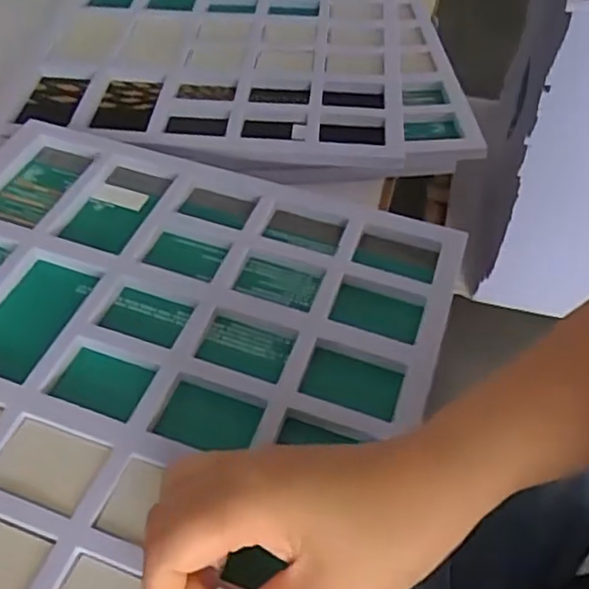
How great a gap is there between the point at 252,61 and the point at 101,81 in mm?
140

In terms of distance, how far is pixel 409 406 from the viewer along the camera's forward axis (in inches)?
14.18

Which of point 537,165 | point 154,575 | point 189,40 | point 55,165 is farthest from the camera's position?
point 537,165

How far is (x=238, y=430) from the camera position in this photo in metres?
0.369

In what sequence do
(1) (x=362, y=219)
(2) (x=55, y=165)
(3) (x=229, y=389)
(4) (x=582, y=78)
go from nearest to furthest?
(3) (x=229, y=389) < (1) (x=362, y=219) < (2) (x=55, y=165) < (4) (x=582, y=78)

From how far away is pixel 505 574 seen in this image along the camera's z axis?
0.419 m

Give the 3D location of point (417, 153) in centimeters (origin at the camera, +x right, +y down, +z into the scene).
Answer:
(10.2, -11.8, 54.3)

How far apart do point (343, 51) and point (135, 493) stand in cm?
46.1

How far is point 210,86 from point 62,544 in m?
0.420

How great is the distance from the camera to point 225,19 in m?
0.673

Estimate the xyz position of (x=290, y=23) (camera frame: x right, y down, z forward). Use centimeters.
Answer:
(-0.4, -27.1, 64.4)

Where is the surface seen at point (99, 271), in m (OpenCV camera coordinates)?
(-0.127, -0.015, 0.425)

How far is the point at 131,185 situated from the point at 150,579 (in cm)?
31.2

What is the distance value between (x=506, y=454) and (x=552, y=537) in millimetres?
191

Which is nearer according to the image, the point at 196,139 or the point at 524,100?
the point at 196,139

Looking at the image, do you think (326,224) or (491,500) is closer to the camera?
(491,500)

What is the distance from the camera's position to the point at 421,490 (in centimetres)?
25.9

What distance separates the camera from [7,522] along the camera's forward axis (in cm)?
32.0

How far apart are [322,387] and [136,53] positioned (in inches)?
16.06

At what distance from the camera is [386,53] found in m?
0.622

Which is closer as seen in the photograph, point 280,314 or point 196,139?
point 280,314

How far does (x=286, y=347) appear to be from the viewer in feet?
1.297

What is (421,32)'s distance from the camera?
0.677 metres
